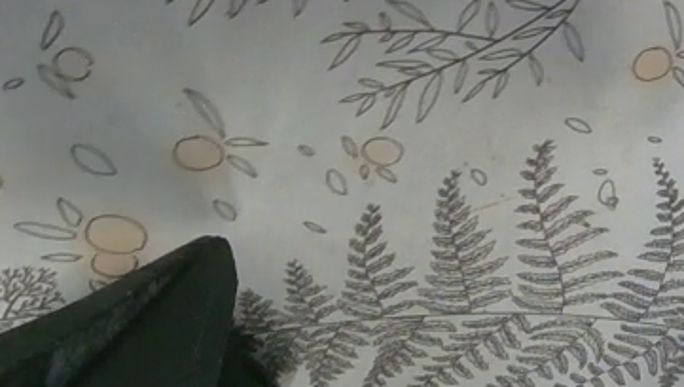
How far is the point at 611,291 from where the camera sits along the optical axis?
0.20 m

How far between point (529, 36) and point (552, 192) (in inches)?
1.60

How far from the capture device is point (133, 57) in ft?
0.45

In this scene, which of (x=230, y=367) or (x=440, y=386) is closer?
(x=230, y=367)

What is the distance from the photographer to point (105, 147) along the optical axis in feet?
0.49

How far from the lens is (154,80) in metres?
0.14

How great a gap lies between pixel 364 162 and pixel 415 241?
0.085 ft

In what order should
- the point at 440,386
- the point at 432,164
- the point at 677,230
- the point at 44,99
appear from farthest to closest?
the point at 440,386, the point at 677,230, the point at 432,164, the point at 44,99

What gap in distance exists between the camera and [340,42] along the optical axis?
142 mm

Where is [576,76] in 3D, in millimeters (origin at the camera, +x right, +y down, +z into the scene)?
(46, -23, 154)

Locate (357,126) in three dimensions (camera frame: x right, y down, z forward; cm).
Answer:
(0.3, -1.3, 15.4)

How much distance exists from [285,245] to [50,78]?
56 mm

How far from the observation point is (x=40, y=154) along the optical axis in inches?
5.85

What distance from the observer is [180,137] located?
0.15 m

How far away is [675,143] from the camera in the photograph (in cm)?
16.9

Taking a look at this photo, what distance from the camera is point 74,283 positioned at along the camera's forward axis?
169mm

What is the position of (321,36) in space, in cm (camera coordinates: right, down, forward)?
(-0.3, -2.7, 14.0)

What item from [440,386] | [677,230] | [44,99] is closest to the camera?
[44,99]

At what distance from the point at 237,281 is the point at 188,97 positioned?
1.84 inches

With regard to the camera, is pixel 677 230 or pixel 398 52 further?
pixel 677 230

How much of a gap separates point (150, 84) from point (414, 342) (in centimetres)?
9.2

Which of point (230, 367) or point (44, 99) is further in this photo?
point (230, 367)

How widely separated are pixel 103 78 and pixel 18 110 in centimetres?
1.5
